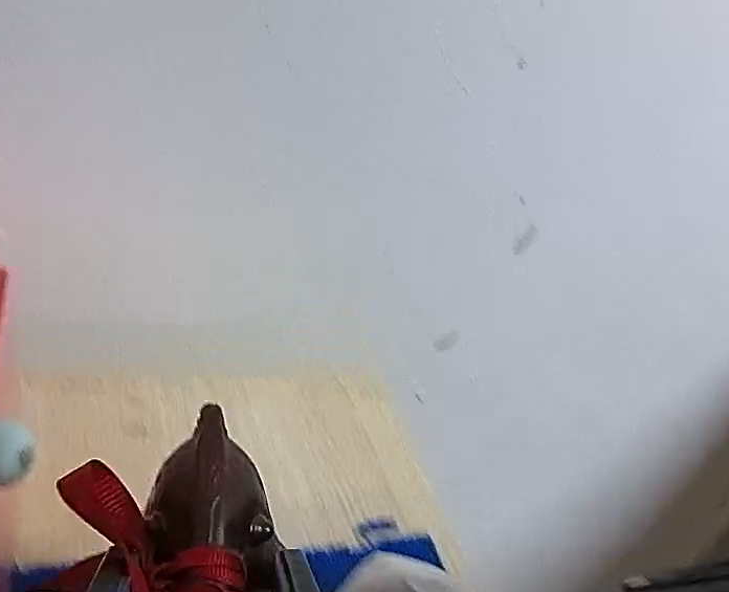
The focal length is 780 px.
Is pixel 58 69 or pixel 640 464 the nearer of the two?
pixel 58 69

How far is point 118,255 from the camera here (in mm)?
319

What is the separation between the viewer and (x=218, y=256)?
1.097 ft

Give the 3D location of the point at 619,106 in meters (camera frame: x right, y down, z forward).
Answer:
(0.126, -0.092, 0.361)

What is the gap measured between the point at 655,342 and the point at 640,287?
4.8 cm

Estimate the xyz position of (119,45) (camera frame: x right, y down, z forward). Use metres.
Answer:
(-0.087, -0.095, 0.274)

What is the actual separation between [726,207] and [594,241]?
0.10 metres

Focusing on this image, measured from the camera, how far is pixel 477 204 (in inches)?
14.27

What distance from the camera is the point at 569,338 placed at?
0.43 meters

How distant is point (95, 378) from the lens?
1.081ft

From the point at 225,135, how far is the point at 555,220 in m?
0.17

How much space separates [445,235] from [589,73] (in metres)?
0.10

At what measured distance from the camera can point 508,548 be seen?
53.1 cm

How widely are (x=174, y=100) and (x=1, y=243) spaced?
0.304 ft

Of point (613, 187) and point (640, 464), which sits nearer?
point (613, 187)

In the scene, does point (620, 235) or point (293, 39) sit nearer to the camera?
point (293, 39)

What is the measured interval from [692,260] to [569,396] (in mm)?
110

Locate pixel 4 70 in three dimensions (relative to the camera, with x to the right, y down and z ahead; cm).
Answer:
(-13.0, -8.8, 26.4)

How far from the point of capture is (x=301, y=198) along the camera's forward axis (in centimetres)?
33.3

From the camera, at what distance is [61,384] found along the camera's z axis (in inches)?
12.61

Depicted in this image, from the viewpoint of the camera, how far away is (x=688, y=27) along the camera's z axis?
0.35 m

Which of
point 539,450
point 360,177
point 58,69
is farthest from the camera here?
point 539,450

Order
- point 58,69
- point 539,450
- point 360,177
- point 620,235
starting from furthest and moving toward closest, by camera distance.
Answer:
point 539,450
point 620,235
point 360,177
point 58,69
